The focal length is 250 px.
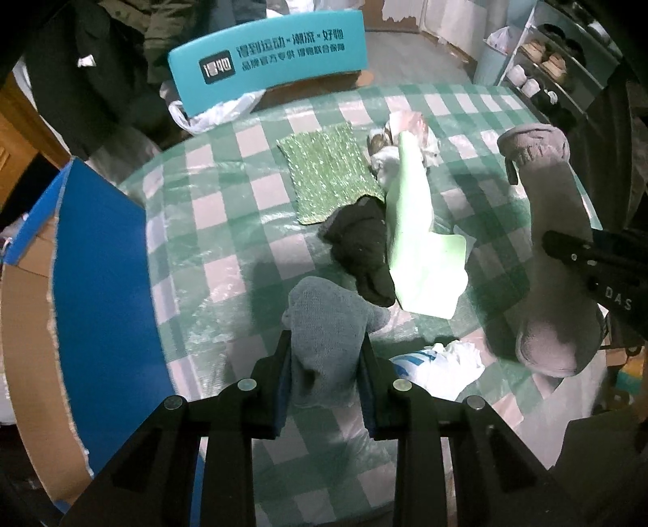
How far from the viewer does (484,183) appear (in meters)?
0.23

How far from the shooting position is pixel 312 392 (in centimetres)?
9.2

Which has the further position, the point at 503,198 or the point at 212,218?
the point at 503,198

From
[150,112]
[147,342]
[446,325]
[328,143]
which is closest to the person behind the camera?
[147,342]

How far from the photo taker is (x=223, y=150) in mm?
225

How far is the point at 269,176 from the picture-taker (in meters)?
0.22

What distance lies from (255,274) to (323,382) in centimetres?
12.9

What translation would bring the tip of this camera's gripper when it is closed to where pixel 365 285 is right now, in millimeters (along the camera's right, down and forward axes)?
(33, -25, 62)

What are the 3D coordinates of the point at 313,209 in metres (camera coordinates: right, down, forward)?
(-0.008, -0.055, 0.208)

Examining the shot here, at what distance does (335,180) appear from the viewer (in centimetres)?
21.0

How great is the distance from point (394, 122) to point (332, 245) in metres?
0.15

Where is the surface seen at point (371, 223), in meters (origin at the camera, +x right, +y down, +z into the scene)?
(0.036, -0.038, 0.181)

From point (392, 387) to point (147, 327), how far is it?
0.19m

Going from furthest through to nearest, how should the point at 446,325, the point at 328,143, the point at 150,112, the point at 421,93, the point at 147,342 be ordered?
the point at 150,112 > the point at 421,93 > the point at 328,143 > the point at 446,325 > the point at 147,342

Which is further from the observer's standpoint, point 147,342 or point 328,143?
point 328,143

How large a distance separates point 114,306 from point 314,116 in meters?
0.26

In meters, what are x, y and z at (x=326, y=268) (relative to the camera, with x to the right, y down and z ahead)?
(0.003, -0.004, 0.205)

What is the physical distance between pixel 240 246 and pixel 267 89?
0.32 meters

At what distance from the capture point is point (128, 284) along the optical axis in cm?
15.7

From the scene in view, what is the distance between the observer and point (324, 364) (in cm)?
9.1

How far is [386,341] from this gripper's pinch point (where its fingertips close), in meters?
0.08

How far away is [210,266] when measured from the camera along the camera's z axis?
0.20 metres

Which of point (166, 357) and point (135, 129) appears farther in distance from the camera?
point (135, 129)

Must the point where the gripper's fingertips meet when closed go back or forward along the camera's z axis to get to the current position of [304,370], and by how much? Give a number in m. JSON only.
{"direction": "back", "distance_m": 0.036}

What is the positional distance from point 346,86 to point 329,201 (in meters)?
0.39

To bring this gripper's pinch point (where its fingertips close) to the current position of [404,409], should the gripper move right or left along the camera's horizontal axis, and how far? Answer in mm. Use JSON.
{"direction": "right", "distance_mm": 25}

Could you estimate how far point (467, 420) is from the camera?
0.179 feet
